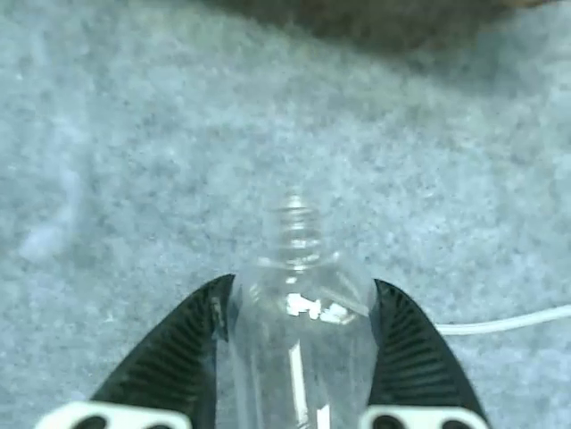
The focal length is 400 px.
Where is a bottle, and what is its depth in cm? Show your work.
Position in the image: (304, 312)
Edge pixels: (228, 309), (377, 309)
Apparent size = 377 − 228 = 149 px
Real size ≈ 4.2 cm
Depth = focal length × real size ÷ apparent size = 400 × 4.2 ÷ 149 = 11.3 cm
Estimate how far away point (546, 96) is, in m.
0.11
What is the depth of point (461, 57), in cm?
10.7
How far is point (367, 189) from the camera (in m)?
0.12
